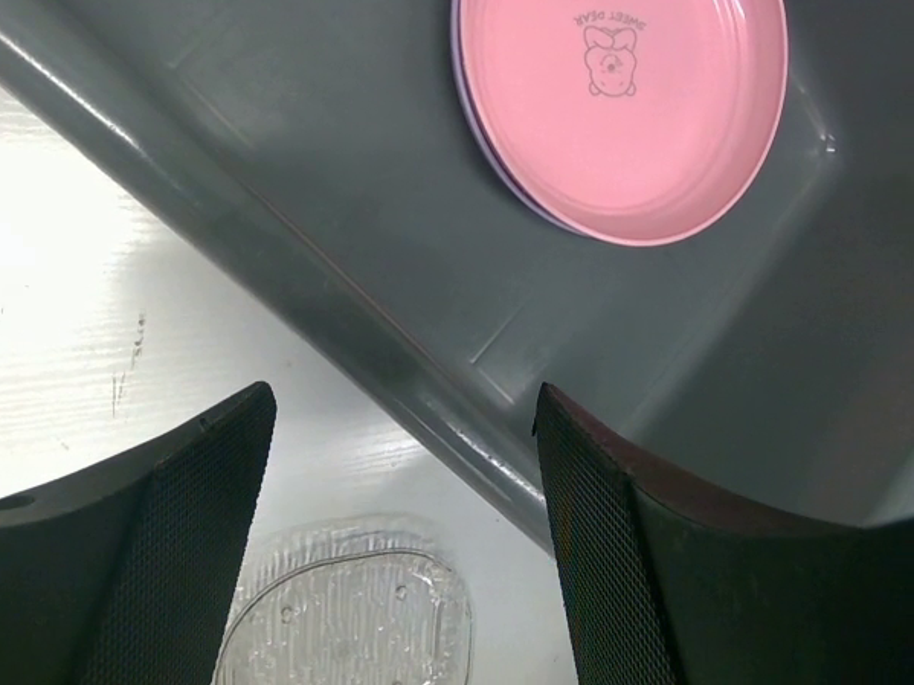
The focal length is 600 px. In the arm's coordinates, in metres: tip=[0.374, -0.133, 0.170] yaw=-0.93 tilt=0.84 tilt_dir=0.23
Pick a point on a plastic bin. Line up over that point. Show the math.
Plastic bin: at (267, 95)
Spot straight below the gripper: (382, 381)
Gap right in the picture: about -0.006 m
Gap up in the picture: about 0.103 m
Picture right, in the arm's axes = (cos(yaw), sin(yaw)) = (cos(-0.93), sin(-0.93)) = (0.598, -0.802)
Picture up, in the arm's axes = (-sin(yaw), cos(yaw)) = (0.802, 0.598)
Move = gap right * picture right + gap up * picture up = -0.006 * (0.598, -0.802) + 0.103 * (0.802, 0.598) = (0.079, 0.066) m
New position = tip + move = (0.374, -0.133) + (0.079, 0.066) = (0.453, -0.067) m
Length of the move = sqrt(0.079^2 + 0.066^2) = 0.103 m
Already lined up (within 0.02 m)? 0.103 >= 0.02, so no
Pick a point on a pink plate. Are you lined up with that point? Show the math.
Pink plate: at (624, 75)
Spot straight below the gripper: (382, 381)
Gap right in the picture: about 0.175 m
Gap up in the picture: about 0.126 m
Picture right, in the arm's axes = (cos(yaw), sin(yaw)) = (cos(-0.93), sin(-0.93)) = (0.598, -0.802)
Picture up, in the arm's axes = (-sin(yaw), cos(yaw)) = (0.802, 0.598)
Move = gap right * picture right + gap up * picture up = 0.175 * (0.598, -0.802) + 0.126 * (0.802, 0.598) = (0.206, -0.065) m
New position = tip + move = (0.374, -0.133) + (0.206, -0.065) = (0.580, -0.198) m
Length of the move = sqrt(0.206^2 + (-0.065)^2) = 0.216 m
Lined up (within 0.02 m)? 0.216 >= 0.02, so no
